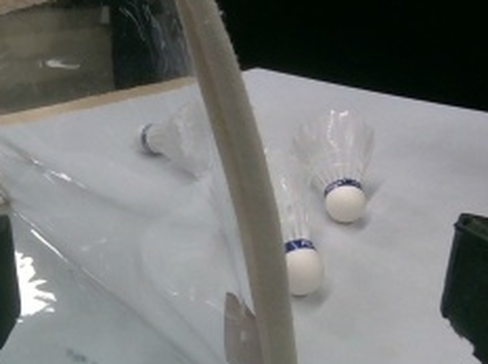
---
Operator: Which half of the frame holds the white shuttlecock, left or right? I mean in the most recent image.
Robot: right
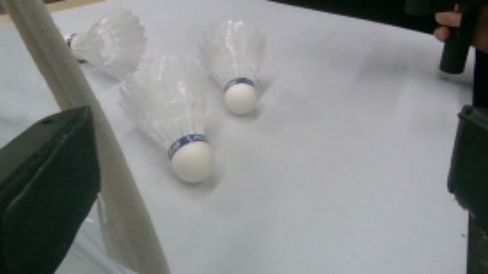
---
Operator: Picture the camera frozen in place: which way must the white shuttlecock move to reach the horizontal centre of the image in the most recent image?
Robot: right
